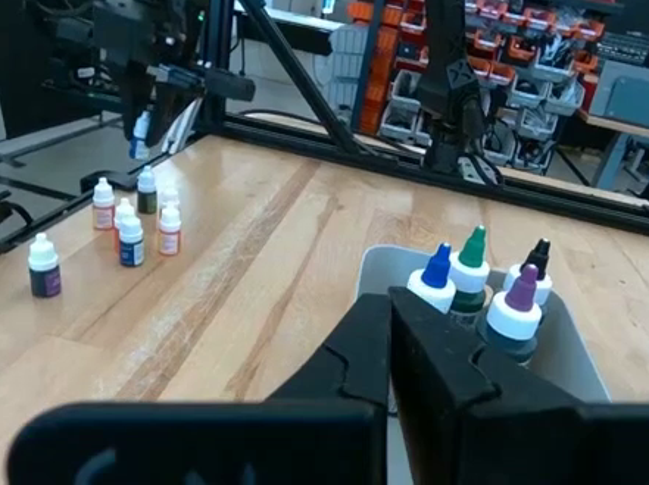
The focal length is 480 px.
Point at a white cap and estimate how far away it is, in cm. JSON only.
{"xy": [41, 256], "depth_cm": 33.6}
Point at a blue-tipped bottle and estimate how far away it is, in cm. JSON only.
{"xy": [431, 285], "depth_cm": 27.4}
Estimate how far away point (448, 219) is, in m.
0.606
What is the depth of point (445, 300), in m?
0.270
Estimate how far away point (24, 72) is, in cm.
245.3
